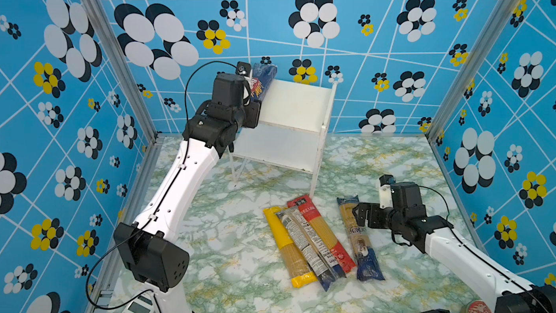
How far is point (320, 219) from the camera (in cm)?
95.7
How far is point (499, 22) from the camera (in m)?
0.864
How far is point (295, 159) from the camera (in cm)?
93.3
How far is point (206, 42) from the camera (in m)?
0.949
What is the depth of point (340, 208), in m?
0.992
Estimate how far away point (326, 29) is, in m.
0.925
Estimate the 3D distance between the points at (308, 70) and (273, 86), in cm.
19.5
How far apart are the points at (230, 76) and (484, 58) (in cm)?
87.0
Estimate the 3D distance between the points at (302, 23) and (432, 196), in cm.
74.6
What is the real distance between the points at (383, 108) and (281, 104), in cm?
52.3
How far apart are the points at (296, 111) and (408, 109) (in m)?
0.581
